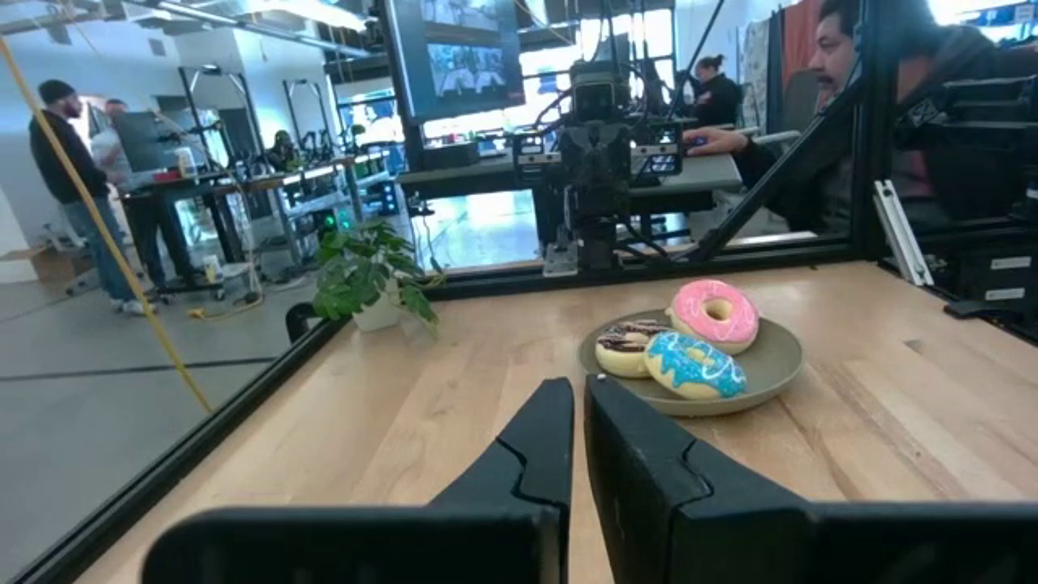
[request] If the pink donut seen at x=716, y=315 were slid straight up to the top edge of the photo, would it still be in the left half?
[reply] no
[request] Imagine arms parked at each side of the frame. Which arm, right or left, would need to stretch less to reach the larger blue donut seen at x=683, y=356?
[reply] right
